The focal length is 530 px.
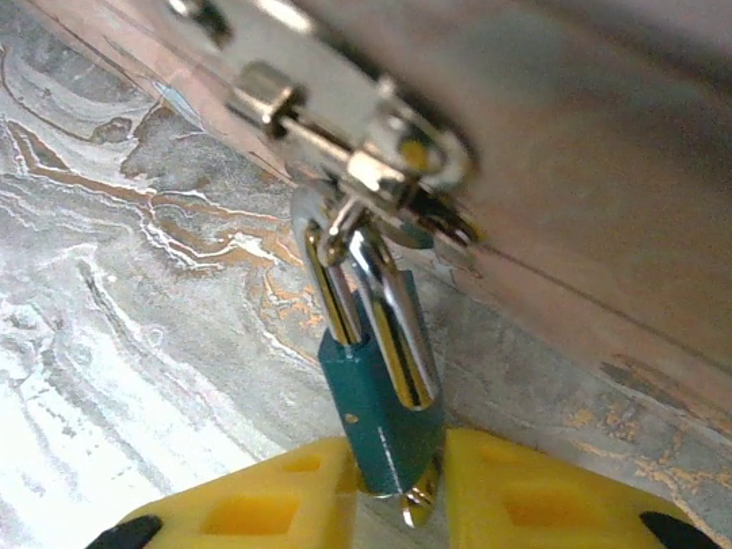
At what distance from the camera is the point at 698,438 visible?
0.291 ft

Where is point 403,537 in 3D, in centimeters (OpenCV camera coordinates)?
(0.7, 4.7, 9.5)

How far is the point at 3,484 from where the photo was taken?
113 millimetres

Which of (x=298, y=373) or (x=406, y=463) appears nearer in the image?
(x=406, y=463)

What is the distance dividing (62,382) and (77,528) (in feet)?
0.095

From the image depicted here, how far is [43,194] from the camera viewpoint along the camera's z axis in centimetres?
12.5

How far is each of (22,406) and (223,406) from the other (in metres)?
0.045

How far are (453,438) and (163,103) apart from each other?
0.097m

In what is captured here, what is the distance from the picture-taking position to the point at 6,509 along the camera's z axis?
111 millimetres

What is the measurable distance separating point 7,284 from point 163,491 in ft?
0.195

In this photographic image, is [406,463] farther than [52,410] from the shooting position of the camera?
No

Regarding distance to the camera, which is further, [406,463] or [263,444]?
[263,444]

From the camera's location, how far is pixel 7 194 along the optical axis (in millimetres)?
127

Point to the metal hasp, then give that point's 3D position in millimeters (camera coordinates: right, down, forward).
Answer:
(325, 138), at (-4, -14, 53)

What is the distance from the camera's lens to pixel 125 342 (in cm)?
11.4

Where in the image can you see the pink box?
(636, 192)

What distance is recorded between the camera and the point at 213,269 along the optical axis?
0.370 ft

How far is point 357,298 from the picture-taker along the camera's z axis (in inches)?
3.05

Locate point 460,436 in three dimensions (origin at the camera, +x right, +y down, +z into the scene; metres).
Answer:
(0.016, 0.027, 0.088)
